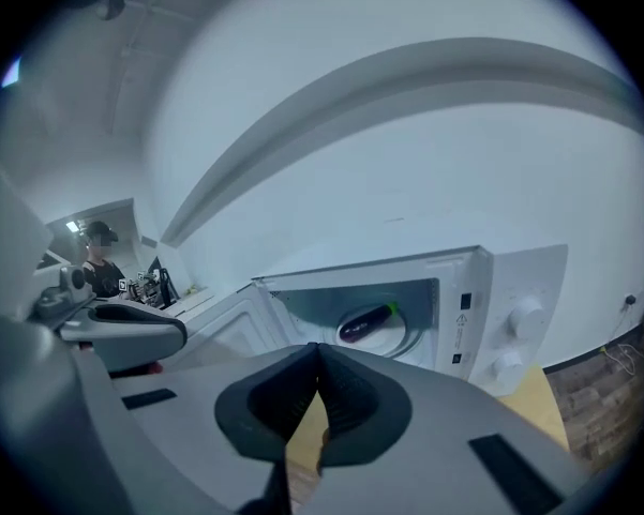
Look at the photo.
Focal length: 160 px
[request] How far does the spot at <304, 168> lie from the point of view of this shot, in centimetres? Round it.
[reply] 63 cm
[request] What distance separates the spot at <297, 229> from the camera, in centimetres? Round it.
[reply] 74 cm
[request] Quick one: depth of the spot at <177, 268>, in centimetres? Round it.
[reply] 153 cm
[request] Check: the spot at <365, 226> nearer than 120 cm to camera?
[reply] yes
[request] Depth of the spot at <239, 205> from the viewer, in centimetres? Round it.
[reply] 85 cm
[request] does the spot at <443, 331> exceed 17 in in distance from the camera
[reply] no
